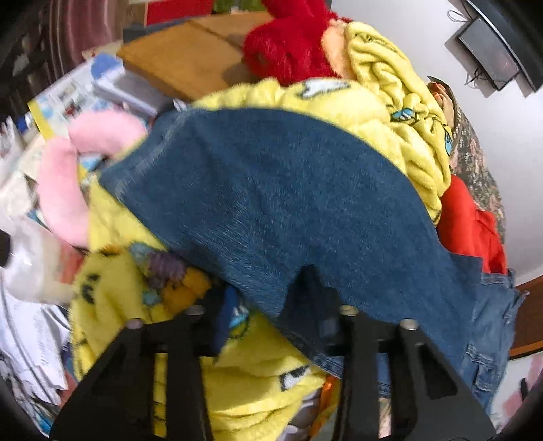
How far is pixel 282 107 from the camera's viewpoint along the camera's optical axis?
13.5 centimetres

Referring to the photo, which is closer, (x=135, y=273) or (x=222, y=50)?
(x=135, y=273)

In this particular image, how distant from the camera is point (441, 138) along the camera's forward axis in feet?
0.58

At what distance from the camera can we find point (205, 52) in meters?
0.21

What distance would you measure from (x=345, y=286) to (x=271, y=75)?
202 mm

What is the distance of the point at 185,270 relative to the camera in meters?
0.10

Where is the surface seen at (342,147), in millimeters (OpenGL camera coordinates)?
(44, 44, -120)

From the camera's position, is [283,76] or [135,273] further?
[283,76]

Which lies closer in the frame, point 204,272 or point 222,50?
point 204,272

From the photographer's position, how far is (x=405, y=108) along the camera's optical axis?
7.93 inches

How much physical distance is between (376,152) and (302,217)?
71 millimetres

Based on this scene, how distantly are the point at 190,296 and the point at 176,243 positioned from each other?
3.1 centimetres

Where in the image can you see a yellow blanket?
[390, 112]

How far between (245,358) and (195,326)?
2.20 inches

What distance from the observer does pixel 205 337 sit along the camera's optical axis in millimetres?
66

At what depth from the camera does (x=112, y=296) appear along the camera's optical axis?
0.08 m

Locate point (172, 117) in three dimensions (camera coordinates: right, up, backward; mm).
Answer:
(-83, 83, -143)

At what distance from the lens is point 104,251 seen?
108 millimetres
